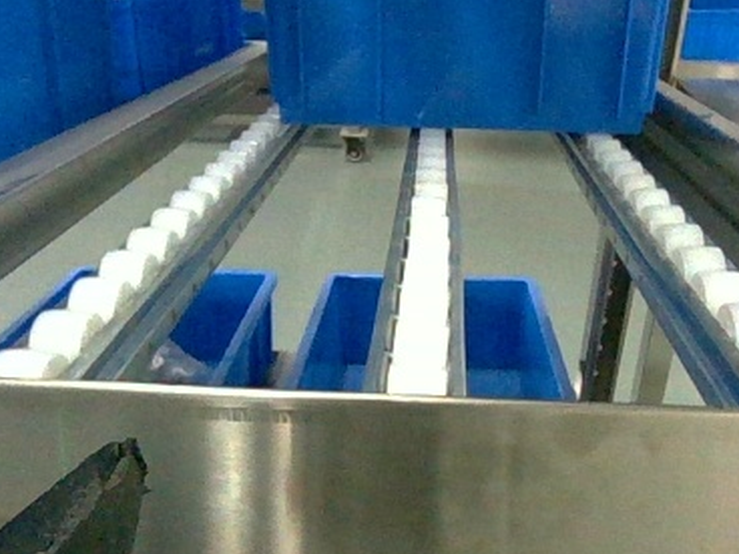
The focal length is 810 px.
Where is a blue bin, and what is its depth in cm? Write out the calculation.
Position in the image: (408, 23)
Opposite edges: (270, 25), (663, 25)
Span in pixels = 663 - 270 = 393 px
True span ≈ 32.1 cm
Depth = focal length × true span / span in pixels = 810 × 32.1 / 393 = 66.2 cm
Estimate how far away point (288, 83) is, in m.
0.696
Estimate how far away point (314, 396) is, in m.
0.232
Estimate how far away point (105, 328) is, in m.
0.352
